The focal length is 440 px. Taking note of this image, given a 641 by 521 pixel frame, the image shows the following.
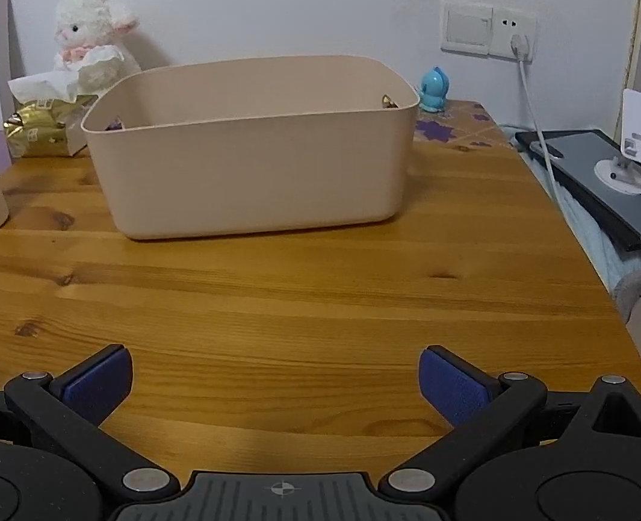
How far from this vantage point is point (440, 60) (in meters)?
0.70

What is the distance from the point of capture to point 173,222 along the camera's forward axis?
384mm

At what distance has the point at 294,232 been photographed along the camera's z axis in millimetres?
417

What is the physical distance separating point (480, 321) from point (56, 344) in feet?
1.07

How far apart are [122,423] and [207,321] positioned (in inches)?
4.06

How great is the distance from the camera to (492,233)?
420 millimetres

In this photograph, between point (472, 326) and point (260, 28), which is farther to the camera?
point (260, 28)

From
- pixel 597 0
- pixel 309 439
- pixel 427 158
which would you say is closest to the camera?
pixel 309 439

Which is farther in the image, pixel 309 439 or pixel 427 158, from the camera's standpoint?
pixel 427 158

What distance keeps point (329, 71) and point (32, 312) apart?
412mm

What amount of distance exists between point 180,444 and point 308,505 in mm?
225

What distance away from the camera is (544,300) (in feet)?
1.13

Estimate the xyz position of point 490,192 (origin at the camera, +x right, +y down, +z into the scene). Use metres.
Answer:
(0.193, -0.075, 0.482)

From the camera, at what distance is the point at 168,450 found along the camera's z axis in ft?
0.79

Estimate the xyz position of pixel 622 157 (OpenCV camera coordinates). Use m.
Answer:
(0.491, -0.158, 0.594)

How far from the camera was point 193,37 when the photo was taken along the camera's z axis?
0.68m

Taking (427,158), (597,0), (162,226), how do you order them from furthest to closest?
(597,0), (427,158), (162,226)

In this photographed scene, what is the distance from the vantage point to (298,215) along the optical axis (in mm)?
394

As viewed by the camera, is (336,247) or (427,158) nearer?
(336,247)

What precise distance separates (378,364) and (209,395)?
4.50 inches

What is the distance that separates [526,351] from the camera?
11.95 inches

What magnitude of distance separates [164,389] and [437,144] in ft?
1.53

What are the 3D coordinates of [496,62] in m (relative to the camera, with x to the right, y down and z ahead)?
(0.314, -0.339, 0.692)
